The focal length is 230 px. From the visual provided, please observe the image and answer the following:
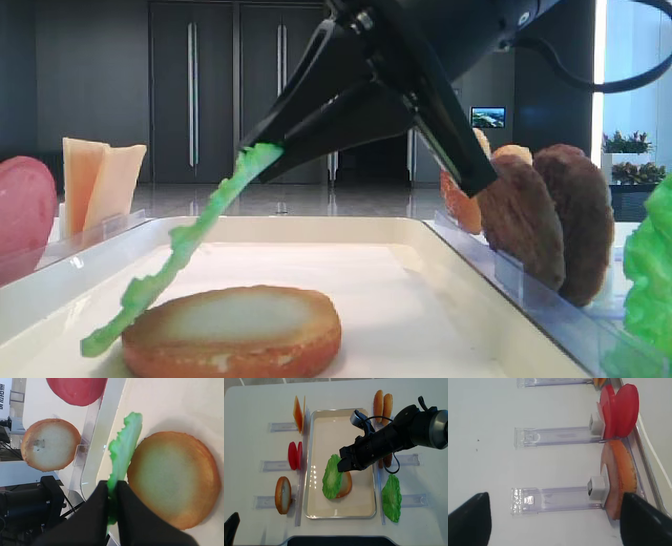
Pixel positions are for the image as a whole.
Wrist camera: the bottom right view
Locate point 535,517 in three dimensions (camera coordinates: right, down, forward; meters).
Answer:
(-0.034, 0.075, 0.325)

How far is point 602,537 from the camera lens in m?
0.305

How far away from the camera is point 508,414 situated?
43.0cm

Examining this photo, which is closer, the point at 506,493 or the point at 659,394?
the point at 506,493

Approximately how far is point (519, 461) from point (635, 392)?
7.86 inches

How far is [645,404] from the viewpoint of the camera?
0.419 meters

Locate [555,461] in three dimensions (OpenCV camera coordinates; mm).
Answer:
(-7, -2, 373)

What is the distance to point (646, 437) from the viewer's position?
38.0 cm

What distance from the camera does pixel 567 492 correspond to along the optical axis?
0.341 metres

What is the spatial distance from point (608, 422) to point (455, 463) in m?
0.250

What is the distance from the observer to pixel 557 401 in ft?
1.457

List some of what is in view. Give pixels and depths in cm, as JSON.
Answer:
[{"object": "white table", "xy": [458, 415], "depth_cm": 43.4}]

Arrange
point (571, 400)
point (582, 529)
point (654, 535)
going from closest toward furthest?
1. point (654, 535)
2. point (582, 529)
3. point (571, 400)

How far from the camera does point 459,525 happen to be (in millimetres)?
85

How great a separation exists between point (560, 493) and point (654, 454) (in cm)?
15.3

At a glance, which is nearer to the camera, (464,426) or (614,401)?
(614,401)

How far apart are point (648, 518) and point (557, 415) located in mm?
353

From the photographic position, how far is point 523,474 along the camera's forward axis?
0.361m
